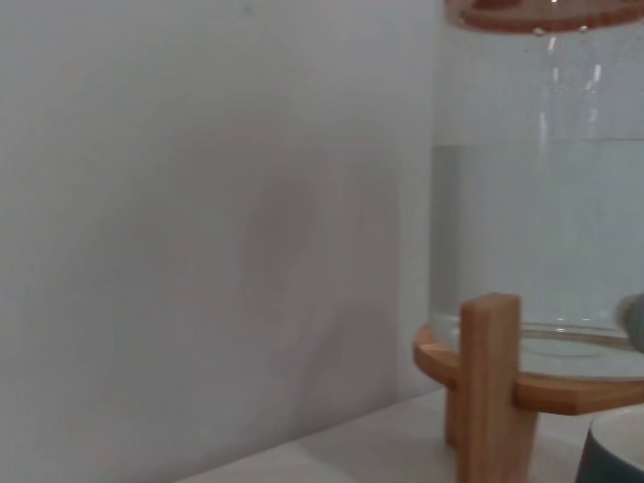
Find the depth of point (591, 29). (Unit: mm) The camera is 301 millimeters from point (591, 29).
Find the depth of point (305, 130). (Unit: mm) The camera is 467 millimeters from point (305, 130).
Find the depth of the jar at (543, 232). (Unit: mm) The camera is 311 millimeters from the jar at (543, 232).
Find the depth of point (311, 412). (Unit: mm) The camera is 501 millimeters from point (311, 412).
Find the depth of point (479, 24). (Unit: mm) The camera is 326 millimeters from point (479, 24).
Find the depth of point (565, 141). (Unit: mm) The camera is 302 millimeters from point (565, 141).
